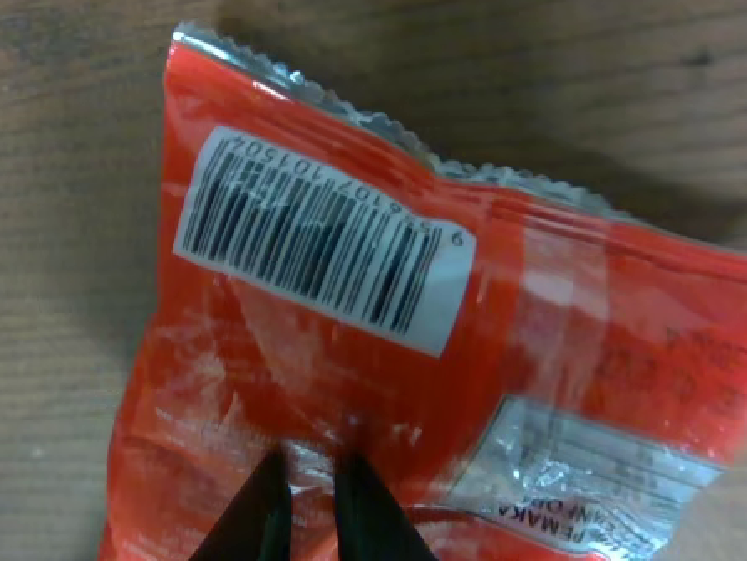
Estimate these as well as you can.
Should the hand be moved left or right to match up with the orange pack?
Right.
